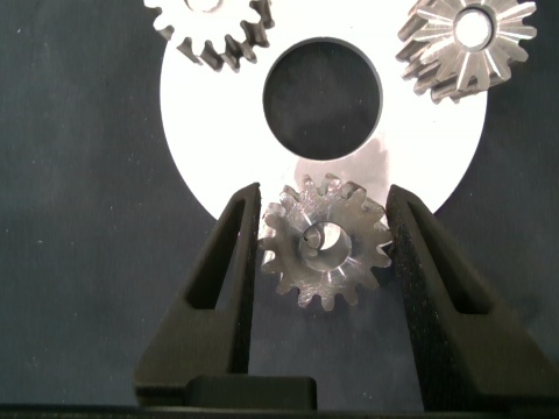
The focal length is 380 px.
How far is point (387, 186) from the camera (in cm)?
16.3
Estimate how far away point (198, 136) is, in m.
0.161
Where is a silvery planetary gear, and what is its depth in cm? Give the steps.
Position in the image: (316, 234)
Opposite edges: (325, 177), (325, 310)
Apparent size = 310 - 177 = 133 px
Actual size ~ 4.3 cm
Depth = focal length * actual size / apparent size = 380 * 4.3 / 133 = 12.3 cm
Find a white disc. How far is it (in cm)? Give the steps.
Position in the image: (416, 151)
Opposite edges: (162, 112), (486, 100)
Apparent size = sqrt((486 - 162)**2 + (112 - 100)**2) = 324 px
Actual size ~ 13.5 cm
Depth = focal length * actual size / apparent size = 380 * 13.5 / 324 = 15.8 cm
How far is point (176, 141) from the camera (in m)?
0.162
